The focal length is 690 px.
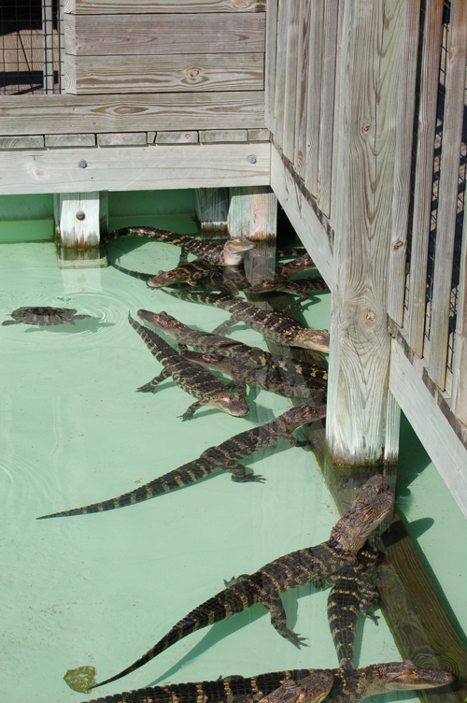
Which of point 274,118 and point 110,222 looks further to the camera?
point 110,222

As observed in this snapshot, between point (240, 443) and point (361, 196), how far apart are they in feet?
5.15

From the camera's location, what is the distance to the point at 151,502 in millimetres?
3625

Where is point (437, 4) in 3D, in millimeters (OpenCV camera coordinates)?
(718, -1221, 2438)

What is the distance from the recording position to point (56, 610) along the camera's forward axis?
295 cm

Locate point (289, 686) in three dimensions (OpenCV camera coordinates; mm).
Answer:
(199, 1200, 2484)

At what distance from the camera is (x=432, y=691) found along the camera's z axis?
2578 mm

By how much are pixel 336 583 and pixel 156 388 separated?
1982 mm

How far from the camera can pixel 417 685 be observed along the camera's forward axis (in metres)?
2.56

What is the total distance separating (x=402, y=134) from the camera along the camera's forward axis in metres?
2.89

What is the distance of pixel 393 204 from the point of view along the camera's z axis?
10.2 feet

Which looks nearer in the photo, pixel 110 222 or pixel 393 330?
pixel 393 330

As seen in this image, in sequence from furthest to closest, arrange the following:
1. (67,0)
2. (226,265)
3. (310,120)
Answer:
(226,265) → (67,0) → (310,120)

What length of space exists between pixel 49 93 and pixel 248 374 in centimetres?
298

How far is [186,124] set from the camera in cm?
578

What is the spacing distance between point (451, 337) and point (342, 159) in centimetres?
96

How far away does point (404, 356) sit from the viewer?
3.17 meters

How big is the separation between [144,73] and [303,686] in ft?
15.4

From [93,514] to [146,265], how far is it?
10.9ft

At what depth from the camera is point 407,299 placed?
3.08 metres

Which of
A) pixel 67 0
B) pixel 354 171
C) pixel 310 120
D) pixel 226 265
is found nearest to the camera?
pixel 354 171

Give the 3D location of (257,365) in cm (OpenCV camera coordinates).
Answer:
(17, 10, 492)

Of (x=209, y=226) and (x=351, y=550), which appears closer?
(x=351, y=550)
